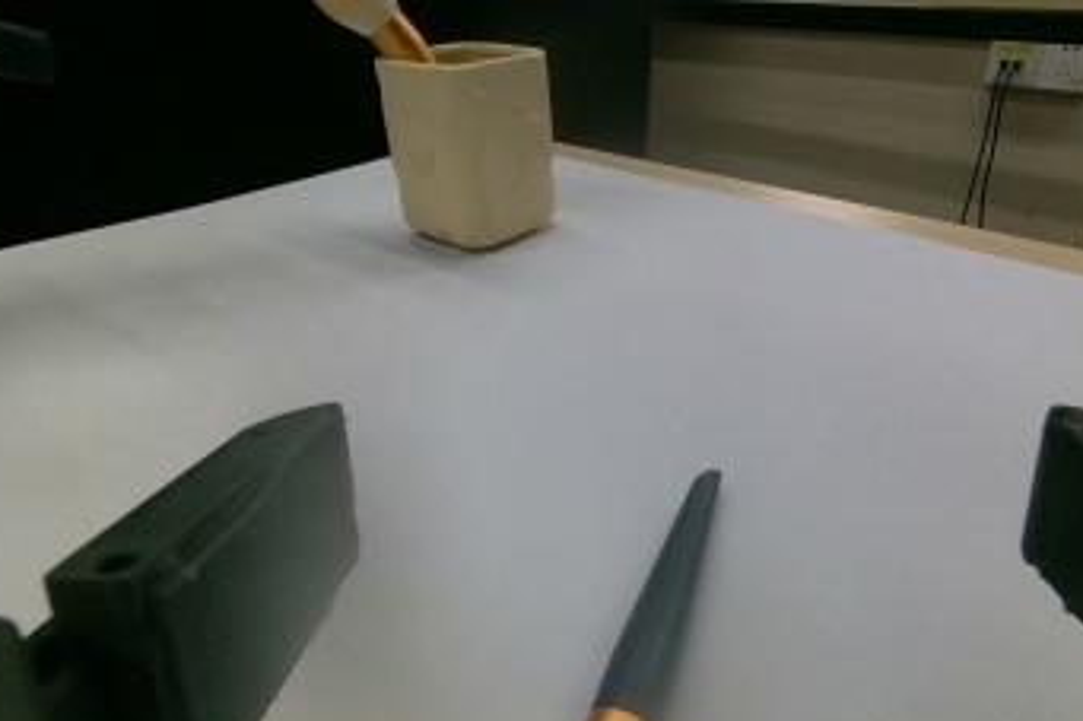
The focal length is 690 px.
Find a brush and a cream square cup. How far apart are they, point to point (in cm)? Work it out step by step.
Brush: at (398, 39), depth ≈ 39.1 cm
Cream square cup: at (468, 103), depth ≈ 38.0 cm
Difference across the image ≈ 5.9 cm
Depth difference = 39.1 - 38.0 = 1.1 cm
Total distance = √(difference across the image² + depth difference²) = √(5.9² + 1.1²) = 6.0 cm
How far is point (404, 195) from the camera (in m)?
0.44
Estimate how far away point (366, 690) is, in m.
0.18
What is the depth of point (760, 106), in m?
1.55
